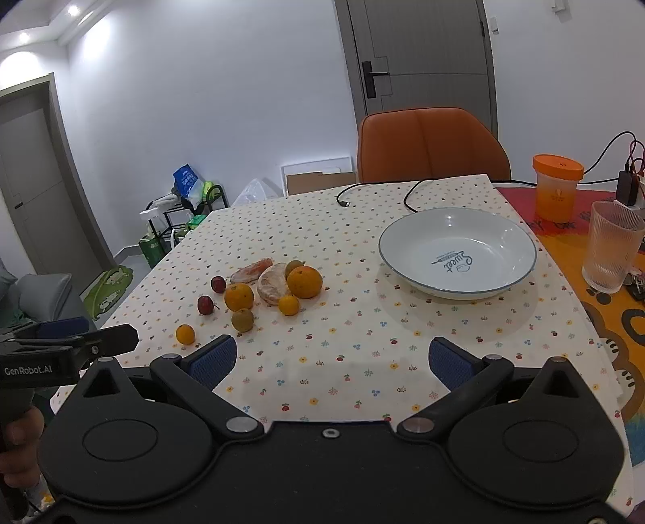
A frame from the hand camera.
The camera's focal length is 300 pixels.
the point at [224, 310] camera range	15.2 inches.
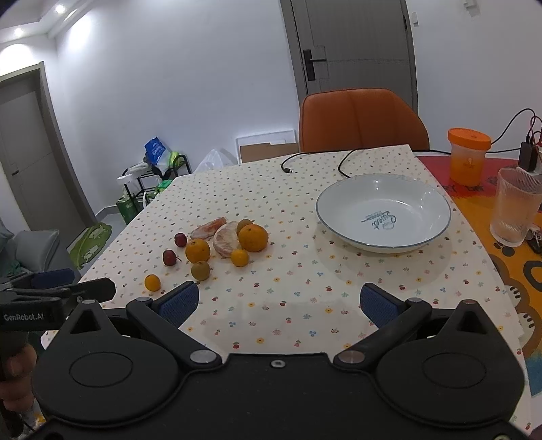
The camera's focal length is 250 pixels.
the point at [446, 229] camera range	12.9 inches.
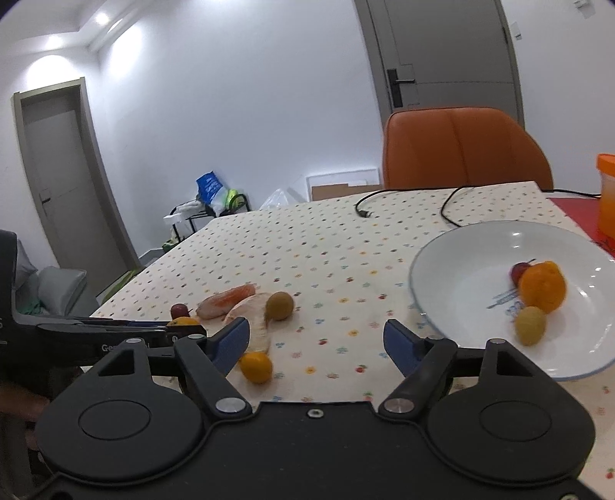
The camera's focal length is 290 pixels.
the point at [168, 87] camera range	67.3 inches.
